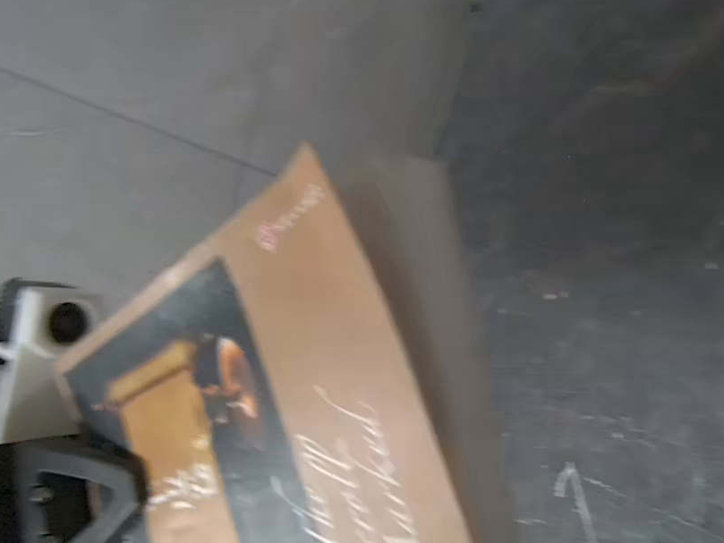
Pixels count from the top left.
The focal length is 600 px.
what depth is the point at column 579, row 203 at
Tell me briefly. The point at column 579, row 203 has a depth from the camera of 46.3cm.
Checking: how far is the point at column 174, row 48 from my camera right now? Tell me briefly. From the lens, the point at column 174, row 48 is about 67.2cm away.
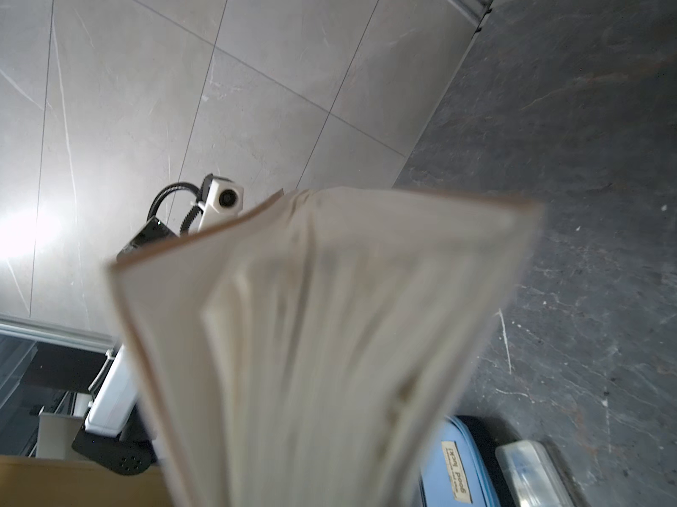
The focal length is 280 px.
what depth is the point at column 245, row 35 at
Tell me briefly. The point at column 245, row 35 has a depth from the camera of 50.8cm.
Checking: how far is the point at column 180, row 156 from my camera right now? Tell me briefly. From the lens, the point at column 180, row 156 is about 56.4cm away.
